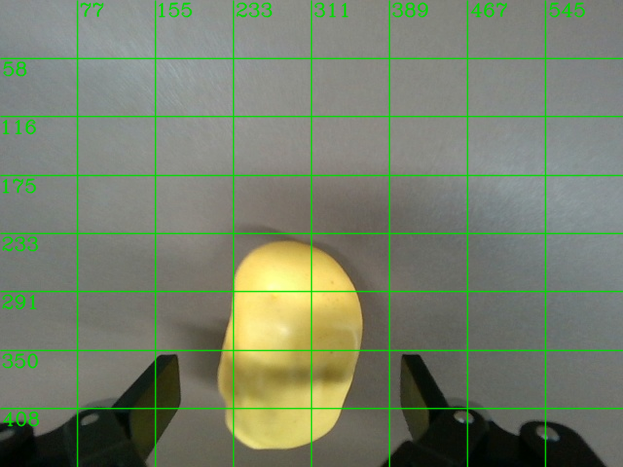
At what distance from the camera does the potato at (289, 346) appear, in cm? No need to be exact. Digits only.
14
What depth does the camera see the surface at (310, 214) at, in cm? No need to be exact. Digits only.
17
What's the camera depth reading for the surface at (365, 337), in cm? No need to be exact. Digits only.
19
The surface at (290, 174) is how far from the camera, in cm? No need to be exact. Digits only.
17
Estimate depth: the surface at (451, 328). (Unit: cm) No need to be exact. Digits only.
19
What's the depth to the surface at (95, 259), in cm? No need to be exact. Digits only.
18
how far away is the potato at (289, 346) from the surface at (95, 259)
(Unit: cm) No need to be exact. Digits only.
11
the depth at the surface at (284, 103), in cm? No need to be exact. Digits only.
16
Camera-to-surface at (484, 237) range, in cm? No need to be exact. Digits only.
18
